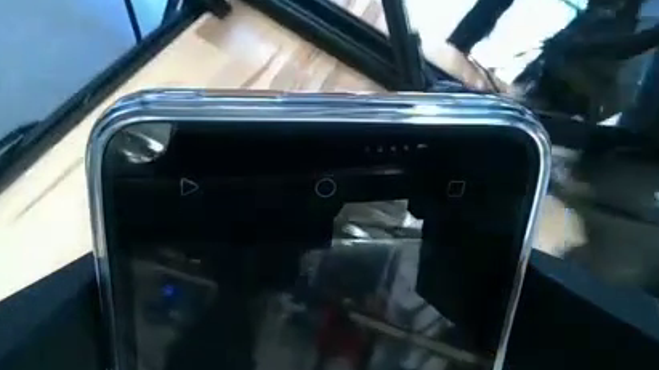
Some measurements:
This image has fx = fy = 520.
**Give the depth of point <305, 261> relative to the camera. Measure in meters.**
The camera is 0.090 meters from point <305, 261>.

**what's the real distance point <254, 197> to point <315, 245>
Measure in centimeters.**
I get 1.4 centimeters.

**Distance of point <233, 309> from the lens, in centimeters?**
Roughly 9.0 centimeters.

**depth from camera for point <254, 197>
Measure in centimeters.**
Approximately 8.4 centimeters.

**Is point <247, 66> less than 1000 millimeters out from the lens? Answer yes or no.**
yes

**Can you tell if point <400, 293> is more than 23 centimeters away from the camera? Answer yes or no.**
no

